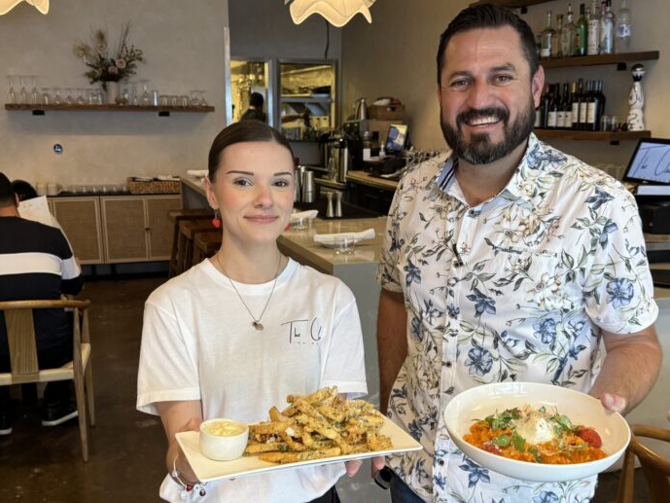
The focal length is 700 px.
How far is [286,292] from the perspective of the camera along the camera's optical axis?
56.8 inches

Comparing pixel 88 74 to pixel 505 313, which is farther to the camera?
pixel 88 74

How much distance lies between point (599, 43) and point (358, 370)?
4.08m

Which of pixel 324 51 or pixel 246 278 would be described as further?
pixel 324 51

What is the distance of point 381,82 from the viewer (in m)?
8.76

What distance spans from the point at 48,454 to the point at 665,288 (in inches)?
118

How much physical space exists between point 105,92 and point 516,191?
645cm

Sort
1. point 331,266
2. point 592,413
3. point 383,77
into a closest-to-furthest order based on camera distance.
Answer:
1. point 592,413
2. point 331,266
3. point 383,77

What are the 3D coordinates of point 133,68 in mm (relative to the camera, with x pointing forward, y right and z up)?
(7193, -2060, 1870)

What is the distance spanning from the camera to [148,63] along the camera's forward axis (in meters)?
7.26

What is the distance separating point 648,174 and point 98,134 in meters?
5.39

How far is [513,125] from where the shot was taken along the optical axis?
54.6 inches

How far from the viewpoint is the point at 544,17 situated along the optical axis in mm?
5597

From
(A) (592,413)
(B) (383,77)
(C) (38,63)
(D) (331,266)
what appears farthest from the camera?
(B) (383,77)

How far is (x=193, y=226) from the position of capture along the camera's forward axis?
218 inches

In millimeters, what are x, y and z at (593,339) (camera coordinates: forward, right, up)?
(1470, 539, -182)

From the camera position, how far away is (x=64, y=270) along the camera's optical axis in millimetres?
3754

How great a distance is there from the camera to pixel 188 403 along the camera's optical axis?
52.1 inches

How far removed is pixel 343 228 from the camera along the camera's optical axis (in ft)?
12.4

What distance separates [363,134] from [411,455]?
6903 millimetres

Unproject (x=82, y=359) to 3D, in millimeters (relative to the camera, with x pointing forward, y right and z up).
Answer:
(3507, -1265, -540)

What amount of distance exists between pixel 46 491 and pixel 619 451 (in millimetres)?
2757

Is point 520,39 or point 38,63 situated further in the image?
point 38,63
